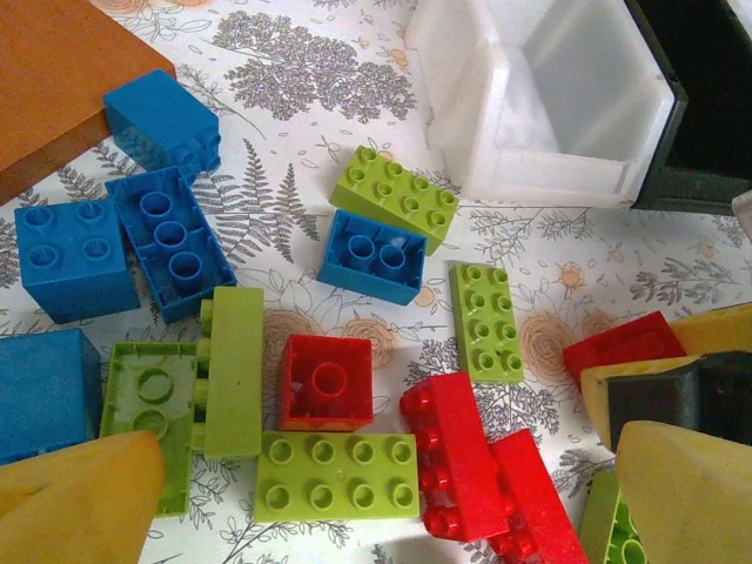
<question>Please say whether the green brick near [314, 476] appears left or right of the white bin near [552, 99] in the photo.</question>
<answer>left</answer>
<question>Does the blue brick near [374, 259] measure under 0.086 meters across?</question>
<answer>yes</answer>
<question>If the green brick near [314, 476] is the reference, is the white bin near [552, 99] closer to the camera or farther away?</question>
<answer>farther</answer>
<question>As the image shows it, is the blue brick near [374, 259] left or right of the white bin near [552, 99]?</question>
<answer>left</answer>
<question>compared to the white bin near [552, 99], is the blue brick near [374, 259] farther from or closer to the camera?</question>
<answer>closer</answer>
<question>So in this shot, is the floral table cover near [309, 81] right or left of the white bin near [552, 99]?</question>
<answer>left</answer>
